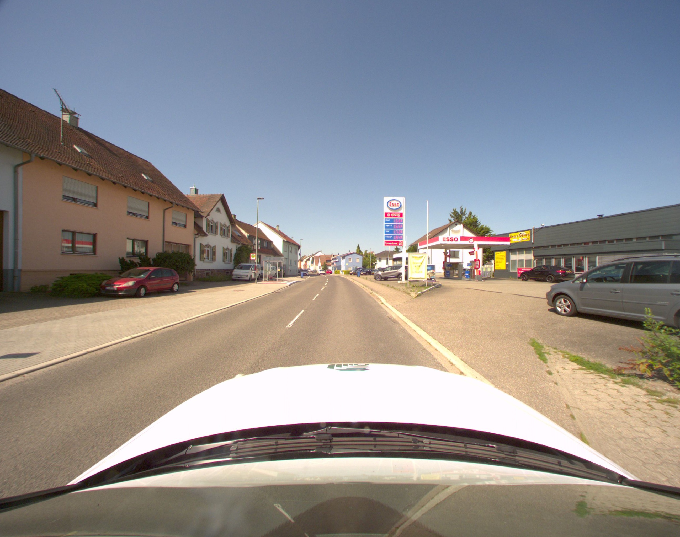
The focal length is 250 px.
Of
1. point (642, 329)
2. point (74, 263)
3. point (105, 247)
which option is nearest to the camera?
point (642, 329)

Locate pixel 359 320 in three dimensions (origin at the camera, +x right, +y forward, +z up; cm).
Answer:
(42, 745, -153)

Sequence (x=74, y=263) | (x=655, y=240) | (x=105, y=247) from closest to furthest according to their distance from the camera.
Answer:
(x=74, y=263), (x=105, y=247), (x=655, y=240)

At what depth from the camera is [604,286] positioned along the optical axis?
6.33 m

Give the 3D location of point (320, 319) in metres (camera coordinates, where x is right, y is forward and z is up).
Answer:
(-0.72, 7.60, -1.54)

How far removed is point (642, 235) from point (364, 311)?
88.6 feet

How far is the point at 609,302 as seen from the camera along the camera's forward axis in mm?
6241

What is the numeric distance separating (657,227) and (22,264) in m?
40.9

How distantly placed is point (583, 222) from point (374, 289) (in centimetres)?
2401

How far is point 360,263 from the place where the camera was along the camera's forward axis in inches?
3116

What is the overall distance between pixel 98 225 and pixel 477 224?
66.5m

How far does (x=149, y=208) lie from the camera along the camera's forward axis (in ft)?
62.9

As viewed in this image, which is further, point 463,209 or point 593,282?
point 463,209

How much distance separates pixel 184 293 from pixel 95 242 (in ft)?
21.5

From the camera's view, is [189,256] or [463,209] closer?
[189,256]

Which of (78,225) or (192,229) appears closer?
(78,225)

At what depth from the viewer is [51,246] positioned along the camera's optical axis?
43.2ft

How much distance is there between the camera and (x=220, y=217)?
2881 centimetres

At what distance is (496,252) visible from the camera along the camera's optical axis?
36205mm

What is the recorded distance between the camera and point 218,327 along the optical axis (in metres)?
6.72

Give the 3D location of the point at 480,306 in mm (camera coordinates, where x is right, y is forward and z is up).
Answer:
(4978, 9345, -1426)

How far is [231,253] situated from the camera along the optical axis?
31.0m

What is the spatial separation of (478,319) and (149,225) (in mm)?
22515
